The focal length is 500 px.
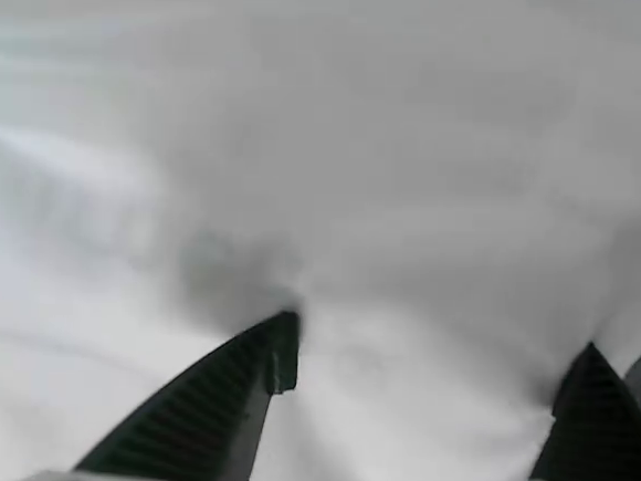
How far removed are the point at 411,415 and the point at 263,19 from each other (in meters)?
0.096

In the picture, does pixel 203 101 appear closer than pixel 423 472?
Yes

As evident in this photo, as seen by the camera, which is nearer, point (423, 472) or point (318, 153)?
point (318, 153)

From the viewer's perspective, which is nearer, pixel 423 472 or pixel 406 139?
pixel 406 139

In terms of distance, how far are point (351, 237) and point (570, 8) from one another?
0.193 ft

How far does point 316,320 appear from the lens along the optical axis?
117 mm

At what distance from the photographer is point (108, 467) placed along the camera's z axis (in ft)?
0.261

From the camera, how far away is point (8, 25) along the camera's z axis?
0.327 ft

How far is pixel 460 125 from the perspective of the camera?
9.8cm

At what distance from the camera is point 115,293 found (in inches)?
4.70

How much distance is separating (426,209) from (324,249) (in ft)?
0.078

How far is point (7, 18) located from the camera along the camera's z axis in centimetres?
9.9

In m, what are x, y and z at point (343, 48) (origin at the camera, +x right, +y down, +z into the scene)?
(0.004, -0.036, 0.095)

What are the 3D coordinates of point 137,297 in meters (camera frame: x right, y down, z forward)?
(-0.044, 0.014, 0.119)

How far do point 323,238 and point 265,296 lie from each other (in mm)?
20

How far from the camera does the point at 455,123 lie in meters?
0.098

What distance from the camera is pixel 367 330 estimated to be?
116 millimetres

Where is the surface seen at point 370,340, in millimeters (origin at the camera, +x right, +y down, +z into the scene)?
(12, 24, 117)

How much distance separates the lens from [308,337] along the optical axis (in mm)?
119

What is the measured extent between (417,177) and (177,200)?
2.04 inches

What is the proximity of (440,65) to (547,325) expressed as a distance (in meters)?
0.062
